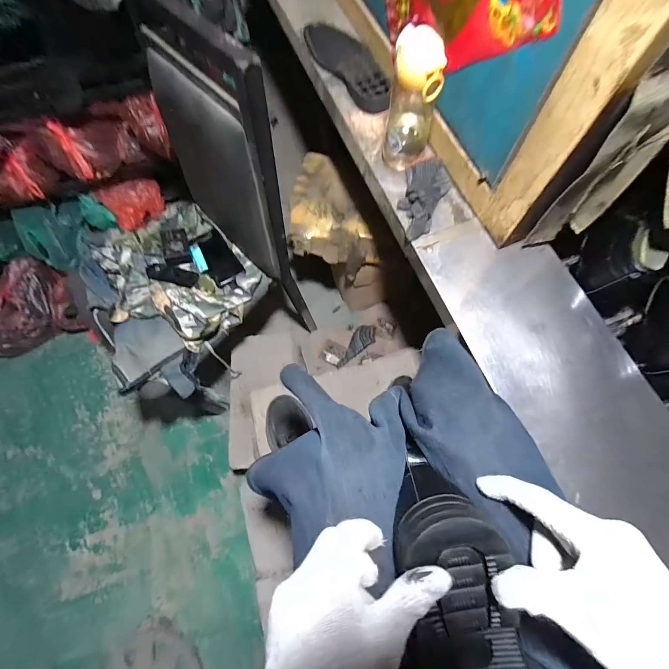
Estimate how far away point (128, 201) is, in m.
1.164
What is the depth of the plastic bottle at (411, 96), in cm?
54.3
